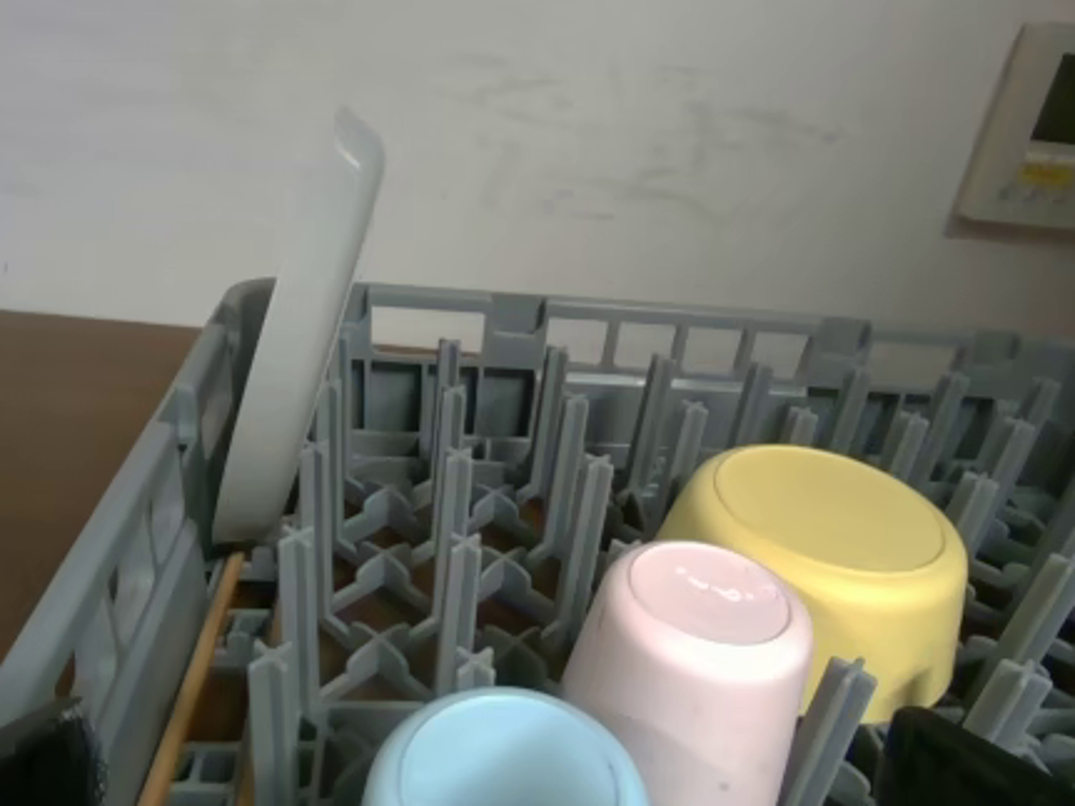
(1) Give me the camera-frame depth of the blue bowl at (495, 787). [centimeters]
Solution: around 16.1 cm
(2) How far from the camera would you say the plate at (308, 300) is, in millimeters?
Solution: around 270 mm
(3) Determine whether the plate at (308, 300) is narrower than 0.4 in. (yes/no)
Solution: no
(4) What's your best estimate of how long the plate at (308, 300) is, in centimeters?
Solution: around 16.2 cm
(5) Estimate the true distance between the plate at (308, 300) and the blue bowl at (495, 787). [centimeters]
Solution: around 17.1 cm
